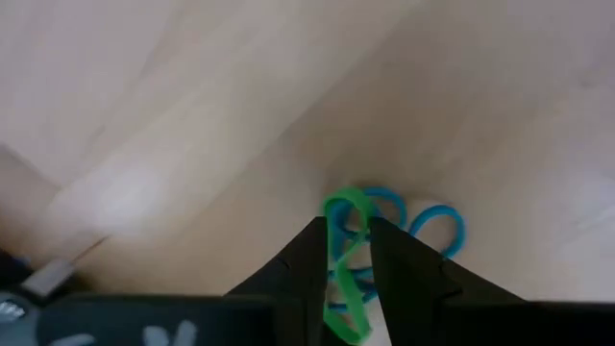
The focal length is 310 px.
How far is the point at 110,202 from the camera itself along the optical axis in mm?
127

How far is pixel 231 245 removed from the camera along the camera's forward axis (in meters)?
0.130

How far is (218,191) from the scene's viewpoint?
0.119 m

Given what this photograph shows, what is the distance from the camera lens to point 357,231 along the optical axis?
0.117 meters

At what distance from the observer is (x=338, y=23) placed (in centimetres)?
9.0

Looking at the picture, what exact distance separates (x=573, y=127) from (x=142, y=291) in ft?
0.604

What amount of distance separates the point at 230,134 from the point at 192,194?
1.21 inches

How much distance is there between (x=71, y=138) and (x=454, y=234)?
0.148 meters

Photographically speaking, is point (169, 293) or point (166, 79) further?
point (169, 293)

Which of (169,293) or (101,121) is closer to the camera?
(101,121)

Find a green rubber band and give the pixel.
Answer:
(343, 216)

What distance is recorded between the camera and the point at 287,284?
0.061 meters

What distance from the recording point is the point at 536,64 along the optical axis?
8.9 cm

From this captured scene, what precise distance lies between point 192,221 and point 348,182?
65mm

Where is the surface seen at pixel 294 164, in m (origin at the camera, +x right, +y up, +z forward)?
(-0.006, 0.004, 0.111)

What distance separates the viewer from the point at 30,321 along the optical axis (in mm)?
133

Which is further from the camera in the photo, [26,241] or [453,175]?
[26,241]

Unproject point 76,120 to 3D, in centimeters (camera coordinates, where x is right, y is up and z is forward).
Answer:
(-8.6, 2.0, 11.3)
